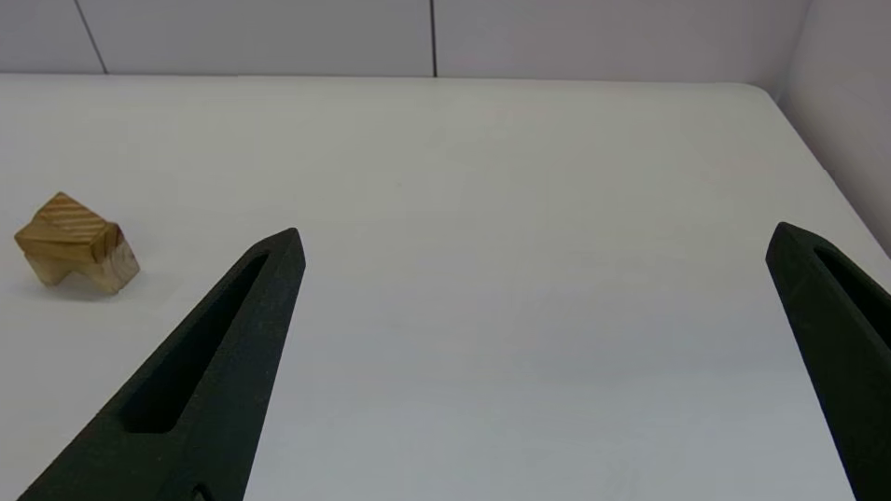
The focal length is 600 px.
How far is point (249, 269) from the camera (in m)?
0.107
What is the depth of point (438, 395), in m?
0.341
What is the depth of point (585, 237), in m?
0.457
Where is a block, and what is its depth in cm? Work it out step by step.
Location: (68, 240)
Edge pixels: (37, 211), (118, 291)
Size in pixels = sqrt((118 - 37)**2 + (291 - 211)**2) = 114 px
Physical size ~ 7.7 cm
Depth = focal length * physical size / size in pixels = 600 * 7.7 / 114 = 40.5 cm
